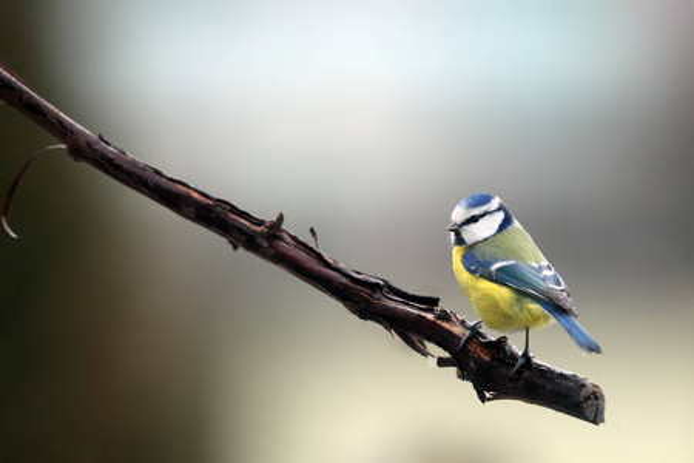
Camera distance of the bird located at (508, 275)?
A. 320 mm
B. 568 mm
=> B
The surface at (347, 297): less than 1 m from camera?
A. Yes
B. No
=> A
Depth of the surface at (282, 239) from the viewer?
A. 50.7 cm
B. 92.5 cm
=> A
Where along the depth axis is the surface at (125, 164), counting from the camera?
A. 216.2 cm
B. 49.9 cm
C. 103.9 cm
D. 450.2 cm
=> B
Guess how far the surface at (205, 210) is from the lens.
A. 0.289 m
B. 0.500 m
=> B
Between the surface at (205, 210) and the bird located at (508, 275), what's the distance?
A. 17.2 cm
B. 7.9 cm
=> A
